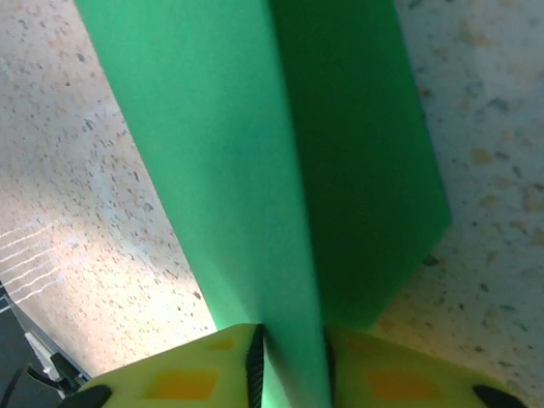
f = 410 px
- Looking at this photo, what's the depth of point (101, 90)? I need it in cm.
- 13.2 cm
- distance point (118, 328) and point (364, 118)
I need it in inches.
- 9.3 in
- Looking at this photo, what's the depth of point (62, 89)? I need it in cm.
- 15.3 cm
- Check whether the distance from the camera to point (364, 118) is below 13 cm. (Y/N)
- Y
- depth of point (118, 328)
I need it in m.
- 0.253 m
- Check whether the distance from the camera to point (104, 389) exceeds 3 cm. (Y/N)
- Y
